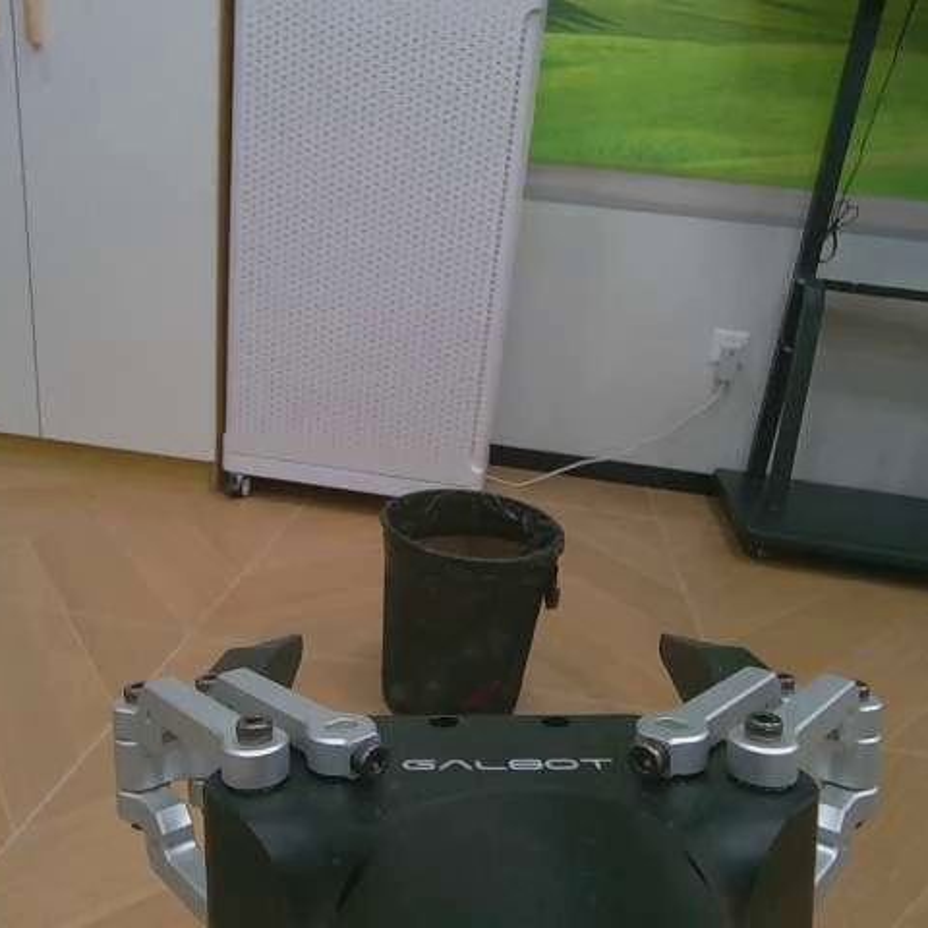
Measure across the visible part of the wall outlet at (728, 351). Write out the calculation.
Real span ≈ 13.3 cm
Edge pixels: (725, 384), (731, 330)
Apparent span = √((731 - 725)² + (384 - 330)²) = 54 px
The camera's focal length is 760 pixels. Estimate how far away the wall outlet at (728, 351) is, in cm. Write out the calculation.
Depth = focal length · real span / apparent span = 760 · 13.3 / 54 = 187.2 cm
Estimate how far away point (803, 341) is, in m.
1.623
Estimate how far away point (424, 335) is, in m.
1.493
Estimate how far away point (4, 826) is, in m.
0.759
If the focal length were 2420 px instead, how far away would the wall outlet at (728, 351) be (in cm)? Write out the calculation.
Depth = focal length · real span / apparent span = 2420 · 13.3 / 54 = 596.0 cm
